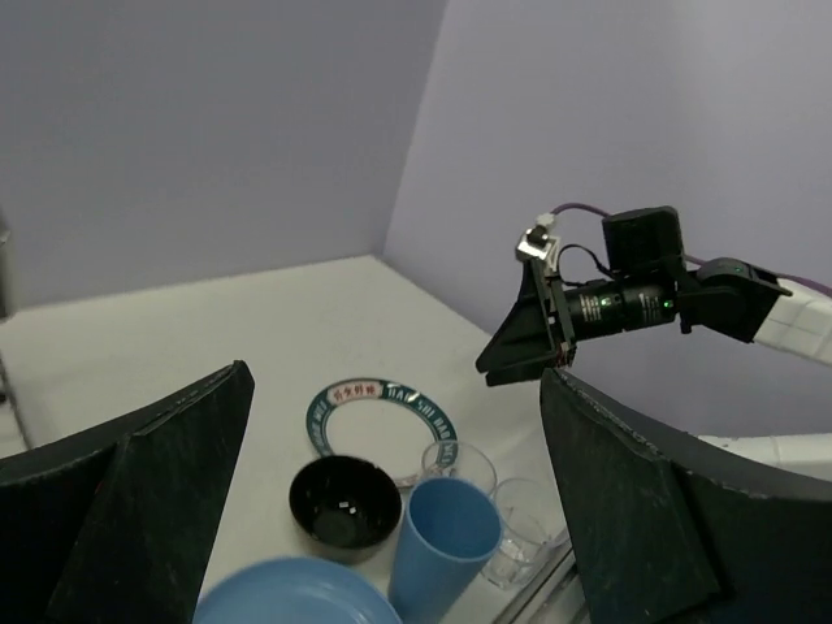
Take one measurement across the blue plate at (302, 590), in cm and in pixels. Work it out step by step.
Physical size ≈ 14.4 cm
Edge pixels: (211, 590), (377, 590)
Size in the image = 377 - 211 = 166 px
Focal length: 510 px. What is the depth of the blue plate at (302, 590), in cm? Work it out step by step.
Depth = focal length × physical size / size in the image = 510 × 14.4 / 166 = 44.2 cm
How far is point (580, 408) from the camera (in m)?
0.113
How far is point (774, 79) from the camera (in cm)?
66.7
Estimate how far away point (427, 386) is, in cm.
80.1
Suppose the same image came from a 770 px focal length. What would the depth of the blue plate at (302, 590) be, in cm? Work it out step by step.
Depth = focal length × physical size / size in the image = 770 × 14.4 / 166 = 66.8 cm
